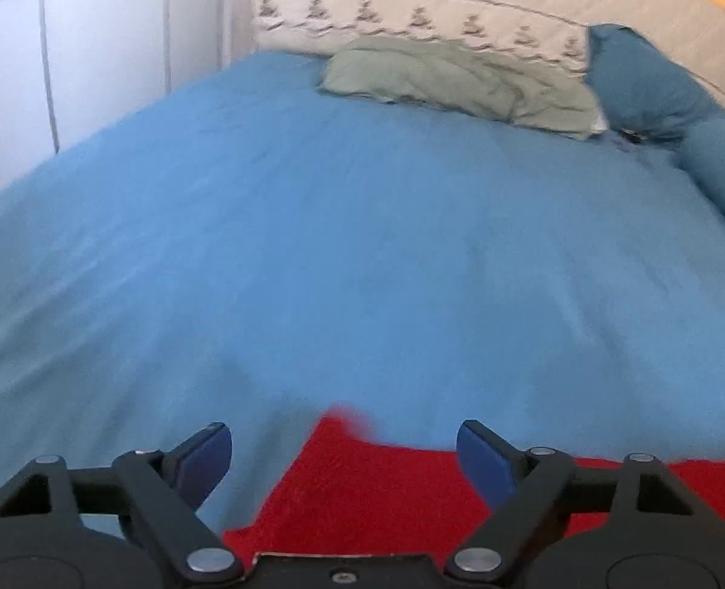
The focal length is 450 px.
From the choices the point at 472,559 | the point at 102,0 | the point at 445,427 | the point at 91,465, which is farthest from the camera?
the point at 102,0

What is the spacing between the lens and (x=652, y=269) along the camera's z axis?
0.457 metres

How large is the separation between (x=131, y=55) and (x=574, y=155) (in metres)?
1.014

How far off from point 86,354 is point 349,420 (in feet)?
0.597

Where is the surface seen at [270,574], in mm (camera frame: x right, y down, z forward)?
(-13, 40, 56)

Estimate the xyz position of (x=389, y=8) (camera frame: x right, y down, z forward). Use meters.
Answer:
(0.086, -0.840, 1.135)

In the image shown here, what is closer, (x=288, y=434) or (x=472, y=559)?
(x=472, y=559)

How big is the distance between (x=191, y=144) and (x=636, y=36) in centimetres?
128.0

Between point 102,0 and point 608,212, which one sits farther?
point 102,0

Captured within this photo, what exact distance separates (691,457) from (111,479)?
0.349 metres

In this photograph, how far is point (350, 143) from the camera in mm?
626

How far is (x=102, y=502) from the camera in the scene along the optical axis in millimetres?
78

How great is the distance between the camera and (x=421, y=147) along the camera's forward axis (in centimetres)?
65.1

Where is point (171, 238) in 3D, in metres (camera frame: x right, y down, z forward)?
(-0.171, -0.052, 0.381)

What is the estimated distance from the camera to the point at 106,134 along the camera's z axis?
0.578 metres

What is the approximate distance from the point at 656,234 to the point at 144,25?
1.186 m

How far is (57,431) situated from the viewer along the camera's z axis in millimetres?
213

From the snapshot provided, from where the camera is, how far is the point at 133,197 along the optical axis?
1.425 feet

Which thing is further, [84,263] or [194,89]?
[194,89]

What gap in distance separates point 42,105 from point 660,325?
991 mm

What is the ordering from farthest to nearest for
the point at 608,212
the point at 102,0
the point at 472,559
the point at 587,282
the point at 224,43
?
the point at 224,43
the point at 102,0
the point at 608,212
the point at 587,282
the point at 472,559

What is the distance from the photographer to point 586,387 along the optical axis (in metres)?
0.297

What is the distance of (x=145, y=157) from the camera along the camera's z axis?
0.518 metres
